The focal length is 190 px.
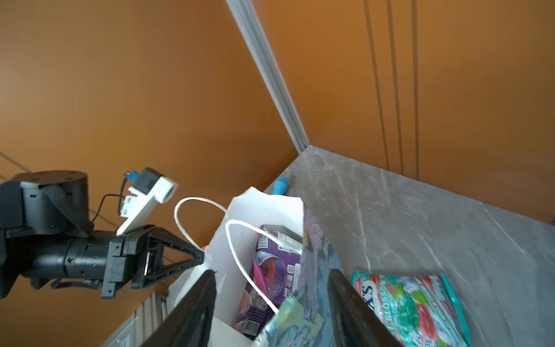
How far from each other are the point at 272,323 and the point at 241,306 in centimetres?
17.6

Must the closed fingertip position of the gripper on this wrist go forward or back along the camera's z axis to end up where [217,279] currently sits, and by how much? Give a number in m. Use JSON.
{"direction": "forward", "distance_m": 0.211}

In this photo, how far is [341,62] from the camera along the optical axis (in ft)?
1.47

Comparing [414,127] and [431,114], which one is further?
[414,127]

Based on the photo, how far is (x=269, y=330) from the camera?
0.19m

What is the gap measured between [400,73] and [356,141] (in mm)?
236

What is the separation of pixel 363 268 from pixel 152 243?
40.9cm

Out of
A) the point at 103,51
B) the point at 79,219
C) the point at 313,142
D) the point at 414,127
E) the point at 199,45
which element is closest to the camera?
the point at 79,219

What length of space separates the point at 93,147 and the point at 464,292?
0.82 m

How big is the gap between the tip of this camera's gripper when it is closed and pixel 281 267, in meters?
0.27

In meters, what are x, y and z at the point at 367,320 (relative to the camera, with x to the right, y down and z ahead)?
(0.031, 0.046, 0.063)

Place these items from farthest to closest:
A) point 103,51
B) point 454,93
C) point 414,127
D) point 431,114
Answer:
point 103,51
point 414,127
point 431,114
point 454,93

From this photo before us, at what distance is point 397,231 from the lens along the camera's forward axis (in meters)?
0.44

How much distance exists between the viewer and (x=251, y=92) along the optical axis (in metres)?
0.65

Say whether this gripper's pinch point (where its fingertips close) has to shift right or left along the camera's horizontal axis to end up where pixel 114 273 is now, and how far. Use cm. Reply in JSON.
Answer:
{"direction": "left", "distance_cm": 17.8}

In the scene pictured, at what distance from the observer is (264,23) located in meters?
0.55

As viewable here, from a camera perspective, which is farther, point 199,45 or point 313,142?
point 313,142

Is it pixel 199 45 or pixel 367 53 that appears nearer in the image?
pixel 367 53

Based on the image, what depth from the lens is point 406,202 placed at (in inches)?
18.68

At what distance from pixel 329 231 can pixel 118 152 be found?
0.59 metres

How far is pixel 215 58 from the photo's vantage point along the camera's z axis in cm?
56.5

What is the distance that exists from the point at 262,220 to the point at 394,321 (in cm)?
27.2

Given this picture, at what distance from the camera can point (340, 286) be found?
0.259ft

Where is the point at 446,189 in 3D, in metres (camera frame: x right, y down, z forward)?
(0.409, 0.046, 0.452)

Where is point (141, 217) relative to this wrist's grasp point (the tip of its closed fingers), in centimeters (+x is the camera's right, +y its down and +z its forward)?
(-18.1, 1.4, 18.0)

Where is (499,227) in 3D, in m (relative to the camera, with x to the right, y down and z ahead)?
(0.428, 0.105, 0.365)

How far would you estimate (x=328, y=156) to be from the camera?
28.09 inches
